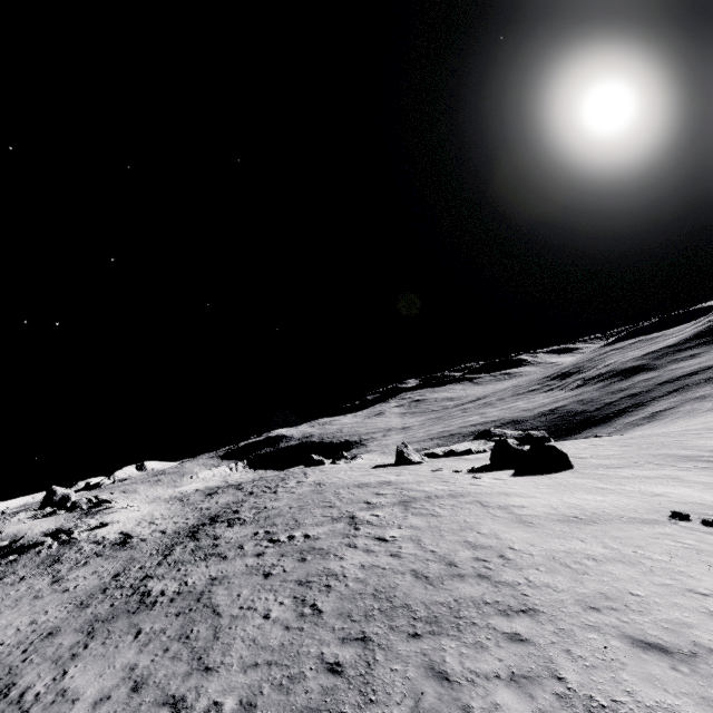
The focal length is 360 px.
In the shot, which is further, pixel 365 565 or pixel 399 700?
pixel 365 565

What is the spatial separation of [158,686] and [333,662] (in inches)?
188

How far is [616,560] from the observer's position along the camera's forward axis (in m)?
10.4

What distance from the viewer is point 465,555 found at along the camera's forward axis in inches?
484

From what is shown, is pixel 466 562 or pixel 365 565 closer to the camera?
pixel 466 562

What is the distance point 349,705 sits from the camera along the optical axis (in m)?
6.99

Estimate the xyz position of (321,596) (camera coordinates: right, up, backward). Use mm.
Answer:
(-1145, -7834, -11633)

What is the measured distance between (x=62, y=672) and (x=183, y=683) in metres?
5.77

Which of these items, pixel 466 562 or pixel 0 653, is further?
pixel 0 653

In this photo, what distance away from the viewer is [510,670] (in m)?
6.95

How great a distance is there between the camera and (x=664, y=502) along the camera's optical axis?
16.5 metres

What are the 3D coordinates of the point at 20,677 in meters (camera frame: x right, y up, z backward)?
(-11.09, -10.61, -11.77)

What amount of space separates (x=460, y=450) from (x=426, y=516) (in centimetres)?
3130

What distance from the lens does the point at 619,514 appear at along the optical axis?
49.0 ft

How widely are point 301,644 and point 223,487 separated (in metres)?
46.0

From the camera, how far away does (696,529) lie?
12.5 meters

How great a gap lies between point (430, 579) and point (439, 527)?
4612 mm

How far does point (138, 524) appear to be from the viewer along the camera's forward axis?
36.8 meters

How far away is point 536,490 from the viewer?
20.7 meters

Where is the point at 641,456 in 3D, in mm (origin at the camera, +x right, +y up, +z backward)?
(25138, -8806, -31484)

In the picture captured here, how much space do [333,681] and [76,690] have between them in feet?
26.7

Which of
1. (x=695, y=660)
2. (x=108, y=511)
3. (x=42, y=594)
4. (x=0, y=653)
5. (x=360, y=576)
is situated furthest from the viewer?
(x=108, y=511)

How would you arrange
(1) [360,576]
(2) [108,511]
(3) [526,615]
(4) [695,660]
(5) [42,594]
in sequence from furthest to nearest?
(2) [108,511]
(5) [42,594]
(1) [360,576]
(3) [526,615]
(4) [695,660]
